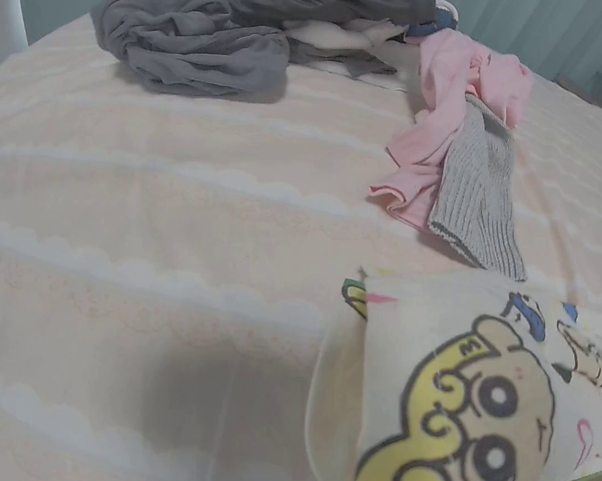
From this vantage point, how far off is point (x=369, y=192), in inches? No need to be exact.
Approximately 7 in.
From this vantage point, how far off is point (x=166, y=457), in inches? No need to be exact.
Approximately 4 in.
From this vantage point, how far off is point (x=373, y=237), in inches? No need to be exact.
Approximately 7 in.
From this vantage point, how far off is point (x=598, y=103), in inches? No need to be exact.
Approximately 40 in.
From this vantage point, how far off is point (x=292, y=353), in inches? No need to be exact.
Approximately 5 in.
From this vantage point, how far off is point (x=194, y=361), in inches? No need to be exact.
Approximately 5 in.
